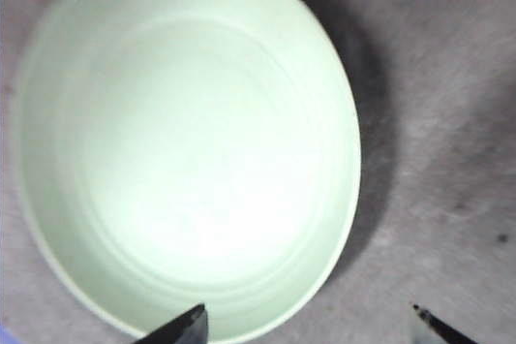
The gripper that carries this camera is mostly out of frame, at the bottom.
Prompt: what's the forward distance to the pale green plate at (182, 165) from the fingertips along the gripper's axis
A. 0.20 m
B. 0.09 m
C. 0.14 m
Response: C. 0.14 m

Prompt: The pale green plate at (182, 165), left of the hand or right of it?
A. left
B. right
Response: A. left

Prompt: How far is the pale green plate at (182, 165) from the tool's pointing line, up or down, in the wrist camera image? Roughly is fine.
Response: up: 0.02 m

